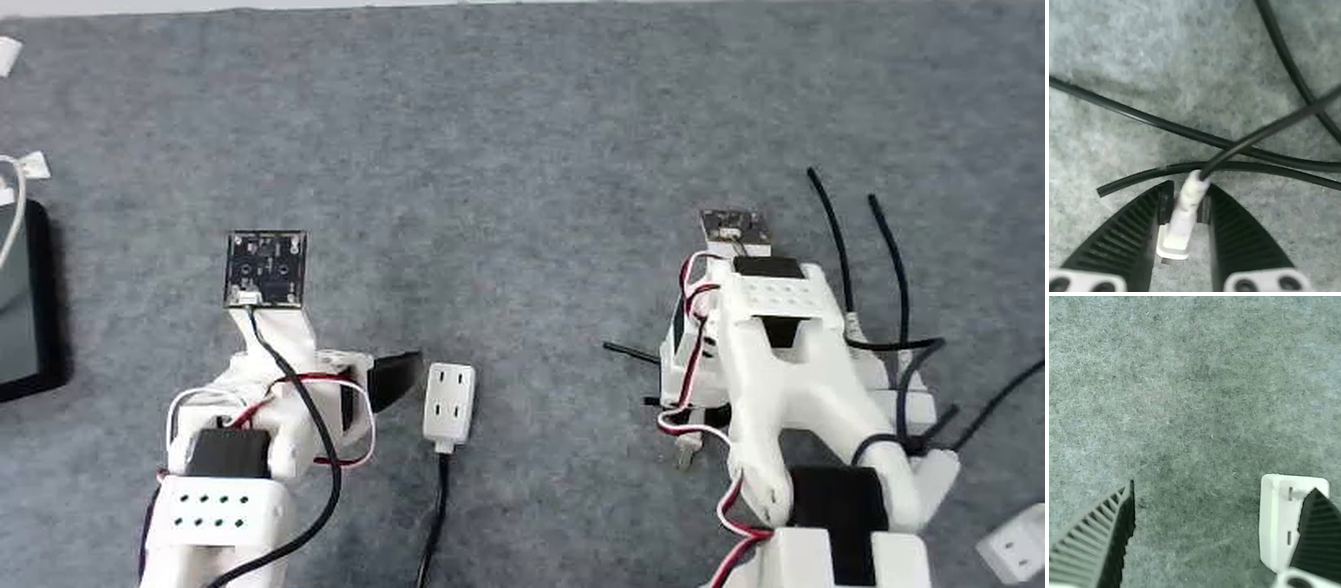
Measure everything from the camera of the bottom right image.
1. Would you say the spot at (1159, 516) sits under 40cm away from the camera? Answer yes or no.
Yes
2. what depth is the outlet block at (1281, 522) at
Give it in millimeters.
Roughly 150mm from the viewpoint.
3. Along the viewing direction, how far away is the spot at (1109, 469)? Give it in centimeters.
About 16.1cm from the camera.
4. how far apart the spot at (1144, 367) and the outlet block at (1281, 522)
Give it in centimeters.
Around 10.7cm.
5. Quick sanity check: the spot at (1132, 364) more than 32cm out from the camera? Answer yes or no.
No
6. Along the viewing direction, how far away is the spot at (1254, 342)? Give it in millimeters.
About 187mm from the camera.
